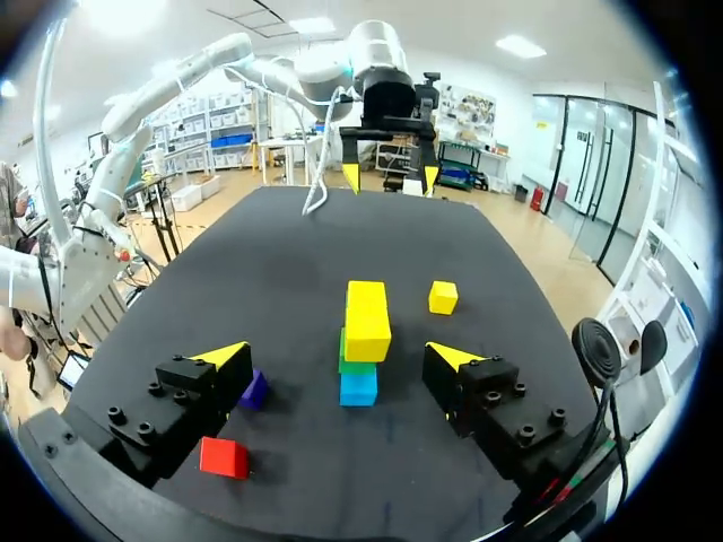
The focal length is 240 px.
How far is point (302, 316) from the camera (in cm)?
27.9
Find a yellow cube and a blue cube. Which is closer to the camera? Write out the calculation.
Yellow cube: at (443, 294), depth ≈ 27.9 cm
Blue cube: at (357, 392), depth ≈ 17.5 cm
Compare the depths: 17.5 < 27.9
Answer: blue cube
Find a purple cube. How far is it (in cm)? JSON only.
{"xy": [252, 400], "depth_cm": 16.6}
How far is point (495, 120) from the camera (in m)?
3.29
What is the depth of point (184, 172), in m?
3.03
